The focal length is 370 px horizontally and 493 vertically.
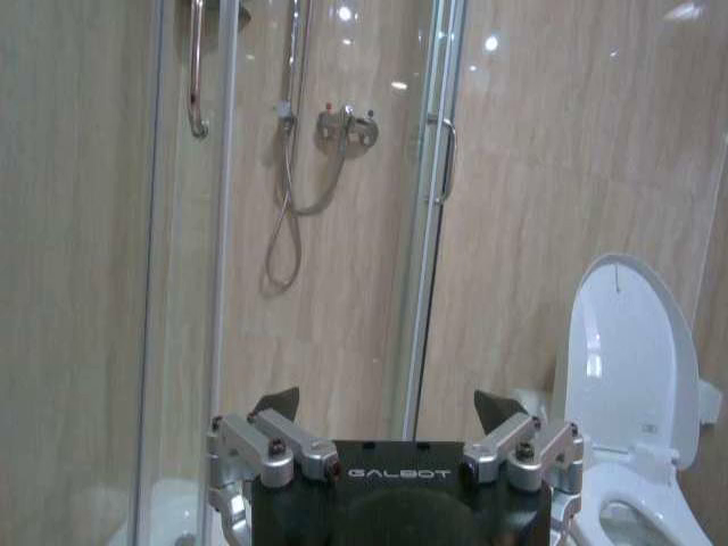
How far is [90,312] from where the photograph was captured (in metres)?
0.897

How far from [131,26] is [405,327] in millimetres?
920

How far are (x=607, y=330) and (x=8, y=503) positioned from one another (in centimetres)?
148.8

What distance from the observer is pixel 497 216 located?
1.341 metres

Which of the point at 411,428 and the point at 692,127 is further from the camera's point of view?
the point at 692,127

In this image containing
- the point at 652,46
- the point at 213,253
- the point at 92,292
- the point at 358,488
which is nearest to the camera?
the point at 358,488

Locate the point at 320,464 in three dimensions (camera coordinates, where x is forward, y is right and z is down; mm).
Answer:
(138, -19, 53)

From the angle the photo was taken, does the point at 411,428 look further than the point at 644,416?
No

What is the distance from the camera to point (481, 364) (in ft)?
4.505

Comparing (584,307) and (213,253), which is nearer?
(213,253)

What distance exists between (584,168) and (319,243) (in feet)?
3.201

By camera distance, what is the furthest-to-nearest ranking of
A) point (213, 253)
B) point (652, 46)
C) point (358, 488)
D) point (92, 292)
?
point (652, 46)
point (92, 292)
point (213, 253)
point (358, 488)

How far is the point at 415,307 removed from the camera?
94.7 cm

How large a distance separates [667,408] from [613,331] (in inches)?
9.11

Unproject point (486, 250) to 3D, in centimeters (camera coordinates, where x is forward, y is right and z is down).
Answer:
(134.7, 41.4, -6.6)

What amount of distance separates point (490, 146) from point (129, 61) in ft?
3.650

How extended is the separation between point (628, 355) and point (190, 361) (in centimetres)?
142.3

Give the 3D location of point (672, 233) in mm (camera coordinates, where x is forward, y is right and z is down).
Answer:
(1384, 1120, -114)

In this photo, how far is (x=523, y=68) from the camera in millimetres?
1303

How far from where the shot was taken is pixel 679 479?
4.527 ft

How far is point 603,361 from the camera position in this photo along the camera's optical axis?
111.2 centimetres

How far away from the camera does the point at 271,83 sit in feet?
4.085

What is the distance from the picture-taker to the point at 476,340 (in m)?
1.366
